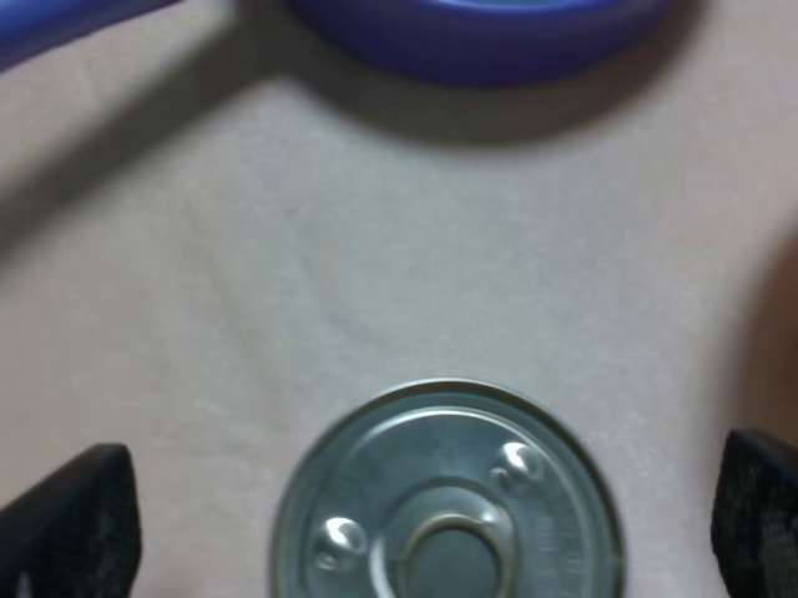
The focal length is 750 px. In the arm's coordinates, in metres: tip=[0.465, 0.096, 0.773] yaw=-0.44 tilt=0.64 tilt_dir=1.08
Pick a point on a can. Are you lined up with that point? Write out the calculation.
Can: at (448, 492)
Spot straight below the gripper: (417, 496)
Error right in the picture ≈ 0.006 m
Error up in the picture ≈ 0.001 m
Picture right, in the arm's axes = (cos(yaw), sin(yaw)) = (cos(-0.44), sin(-0.44)) = (0.905, -0.426)
Picture up, in the arm's axes = (-sin(yaw), cos(yaw)) = (0.426, 0.905)
Move = error right × picture right + error up × picture up = 0.006 × (0.905, -0.426) + 0.001 × (0.426, 0.905) = (0.006, -0.002) m
Target = tip + move = (0.465, 0.096) + (0.006, -0.002) = (0.471, 0.094) m
Distance to move = √(0.006² + (-0.002)²) = 0.006 m
Lined up (within 0.02 m)? 0.006 < 0.02, so yes
